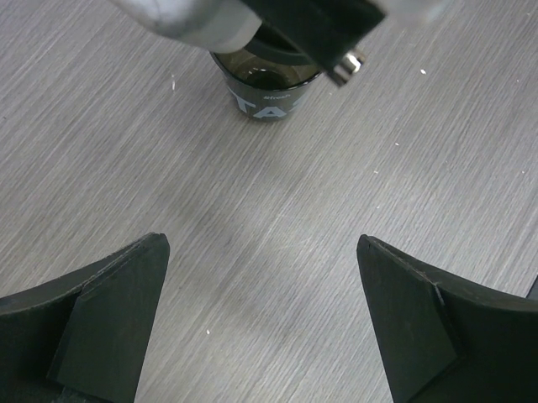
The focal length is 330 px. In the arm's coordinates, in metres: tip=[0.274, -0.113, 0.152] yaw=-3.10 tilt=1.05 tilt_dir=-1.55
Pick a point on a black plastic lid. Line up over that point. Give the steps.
Black plastic lid: pixel (267, 45)
Going straight down, the gripper lands at: (260, 252)
Error right in the image ≈ 0.003 m
Error up in the image ≈ 0.107 m
Image right, in the arm's axes = (cos(yaw), sin(yaw)) = (cos(-3.10), sin(-3.10)) = (-0.999, -0.042)
Image up, in the arm's axes = (-sin(yaw), cos(yaw)) = (0.042, -0.999)
Move = error right × image right + error up × image up = 0.003 × (-0.999, -0.042) + 0.107 × (0.042, -0.999) = (0.001, -0.107) m
Goal = tip + move = (0.274, -0.113) + (0.001, -0.107) = (0.275, -0.220) m
Distance to move = √(0.001² + (-0.107)²) = 0.107 m
Lined up before moving (within 0.02 m)? 0.107 ≥ 0.02, so no
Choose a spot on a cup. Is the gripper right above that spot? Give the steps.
Cup: pixel (267, 81)
Going straight down, the gripper lands at: (260, 252)
Error right in the image ≈ 0.004 m
Error up in the image ≈ 0.104 m
Image right, in the arm's axes = (cos(yaw), sin(yaw)) = (cos(-3.10), sin(-3.10)) = (-0.999, -0.042)
Image up, in the arm's axes = (-sin(yaw), cos(yaw)) = (0.042, -0.999)
Move = error right × image right + error up × image up = 0.004 × (-0.999, -0.042) + 0.104 × (0.042, -0.999) = (0.000, -0.104) m
Goal = tip + move = (0.274, -0.113) + (0.000, -0.104) = (0.274, -0.217) m
Distance to move = √(0.000² + (-0.104)²) = 0.104 m
Lined up (within 0.02 m)? 0.104 ≥ 0.02, so no
